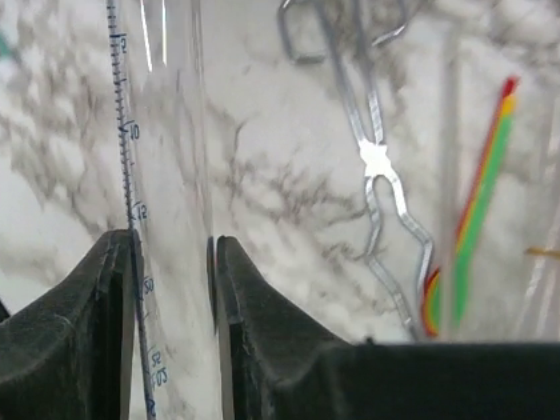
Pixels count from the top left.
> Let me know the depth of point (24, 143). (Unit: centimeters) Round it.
42 cm.
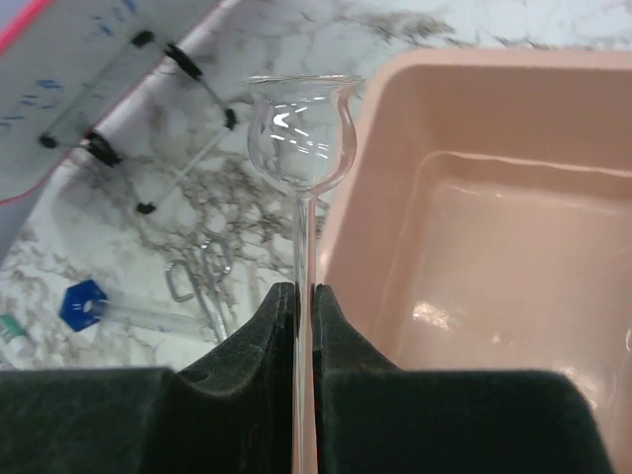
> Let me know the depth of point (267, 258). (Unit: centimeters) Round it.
42 cm.
